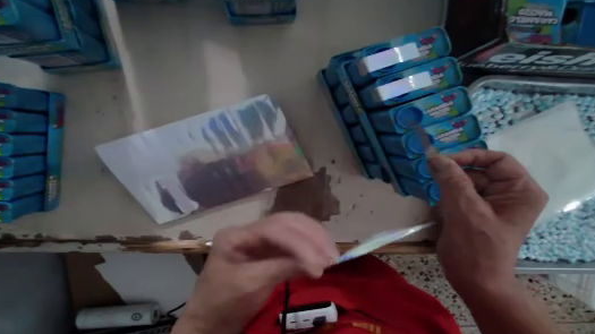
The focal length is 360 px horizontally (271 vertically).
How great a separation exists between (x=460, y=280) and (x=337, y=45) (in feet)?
1.387

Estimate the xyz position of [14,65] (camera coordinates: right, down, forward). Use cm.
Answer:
(-37.3, -17.4, 50.5)

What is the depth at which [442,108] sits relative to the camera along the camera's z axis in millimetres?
358

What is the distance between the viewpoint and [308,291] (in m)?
0.528

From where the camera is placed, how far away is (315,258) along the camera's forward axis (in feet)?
0.740

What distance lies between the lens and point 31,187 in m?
0.471

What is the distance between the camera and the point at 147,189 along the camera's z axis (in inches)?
20.13

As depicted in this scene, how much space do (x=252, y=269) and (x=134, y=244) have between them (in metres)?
0.376

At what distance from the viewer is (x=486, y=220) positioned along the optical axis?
0.239 meters

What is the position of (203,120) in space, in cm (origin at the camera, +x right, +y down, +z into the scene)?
(-12.9, -8.2, 51.3)

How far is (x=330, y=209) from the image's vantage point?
55.2 cm

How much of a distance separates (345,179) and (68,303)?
2.967 feet

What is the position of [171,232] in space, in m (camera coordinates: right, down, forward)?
(-0.193, 0.133, 0.547)

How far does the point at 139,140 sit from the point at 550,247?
682mm

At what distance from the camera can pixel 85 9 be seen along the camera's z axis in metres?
0.442

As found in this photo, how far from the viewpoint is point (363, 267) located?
627 mm

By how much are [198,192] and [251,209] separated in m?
0.084
